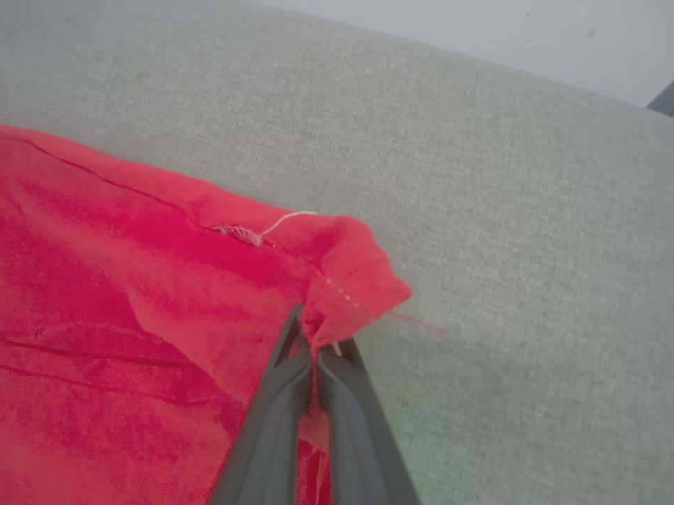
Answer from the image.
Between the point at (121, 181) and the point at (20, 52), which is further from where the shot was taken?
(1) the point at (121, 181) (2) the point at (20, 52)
2
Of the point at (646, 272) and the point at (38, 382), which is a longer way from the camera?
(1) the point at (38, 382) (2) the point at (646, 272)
2
